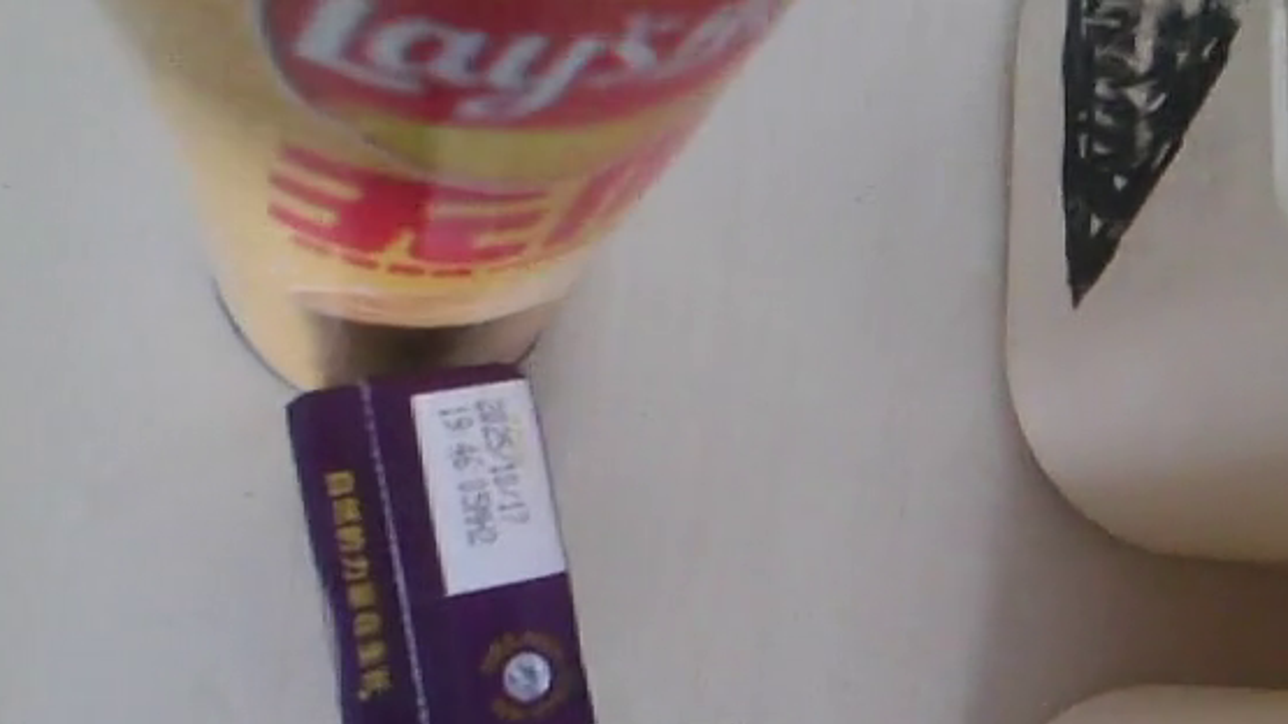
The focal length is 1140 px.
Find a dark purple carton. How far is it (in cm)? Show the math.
Location: (425, 481)
Edge pixels: (325, 596), (562, 554)
Size in pixels = √((562 - 325)² + (596 - 554)²) = 241 px
Physical size ≈ 2.9 cm
Depth = focal length · physical size / size in pixels = 1140 · 2.9 / 241 = 13.7 cm
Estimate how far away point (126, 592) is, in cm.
21.1
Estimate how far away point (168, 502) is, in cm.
21.4
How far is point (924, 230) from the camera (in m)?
0.26
